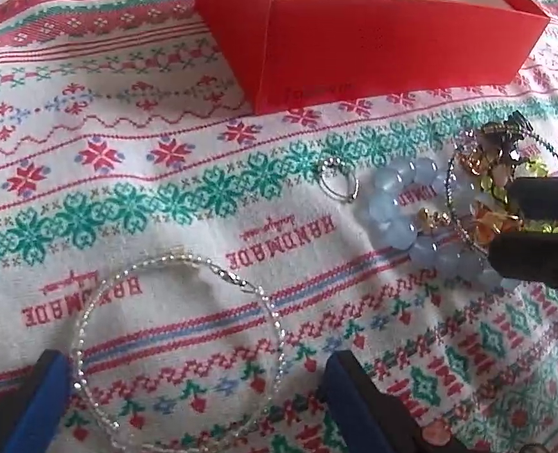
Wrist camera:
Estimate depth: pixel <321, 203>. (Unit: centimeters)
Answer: about 14.2 centimeters
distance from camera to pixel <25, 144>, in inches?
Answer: about 4.7 inches
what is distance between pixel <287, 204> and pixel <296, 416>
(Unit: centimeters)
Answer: about 7.1 centimeters
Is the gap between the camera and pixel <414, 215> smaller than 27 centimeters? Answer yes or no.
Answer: yes
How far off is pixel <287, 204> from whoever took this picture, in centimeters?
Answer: about 13.9 centimeters
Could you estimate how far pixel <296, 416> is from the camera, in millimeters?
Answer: about 105 millimeters
